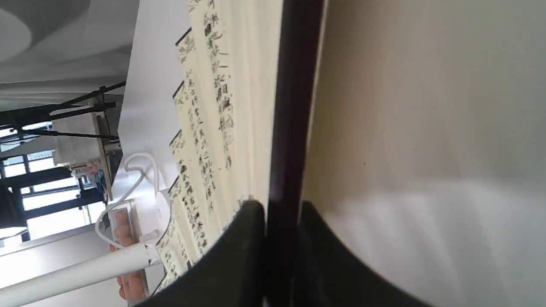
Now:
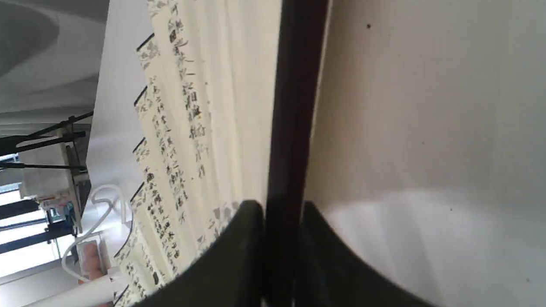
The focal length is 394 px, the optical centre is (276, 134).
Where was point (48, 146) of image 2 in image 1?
[80, 115]
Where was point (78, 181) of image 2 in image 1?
[109, 150]
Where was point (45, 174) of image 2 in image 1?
[77, 143]
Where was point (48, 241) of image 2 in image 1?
[79, 207]
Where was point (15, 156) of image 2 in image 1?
[48, 124]
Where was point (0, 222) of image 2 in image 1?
[34, 188]
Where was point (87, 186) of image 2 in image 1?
[118, 156]
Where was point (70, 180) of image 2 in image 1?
[100, 149]
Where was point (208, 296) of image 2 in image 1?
on the gripper
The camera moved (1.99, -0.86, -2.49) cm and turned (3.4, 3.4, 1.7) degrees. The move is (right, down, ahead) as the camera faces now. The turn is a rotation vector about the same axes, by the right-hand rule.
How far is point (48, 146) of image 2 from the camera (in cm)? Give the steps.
Same point in image 1: (80, 115)
Lens distortion: small
With the camera's turn undone = (80, 115) rotated by (-3.4, -3.4, -1.7) degrees = (50, 145)
Parallax in x = 50 - 48 = 2 px, too small to triangulate
Depth by eye ≈ 248.4 cm
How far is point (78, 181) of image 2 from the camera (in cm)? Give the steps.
Same point in image 1: (109, 150)
Lens distortion: small
With the camera's turn undone = (109, 150) rotated by (-3.4, -3.4, -1.7) degrees = (81, 180)
Parallax in x = 81 - 78 = 3 px, too small to triangulate
Depth by eye ≈ 263.1 cm
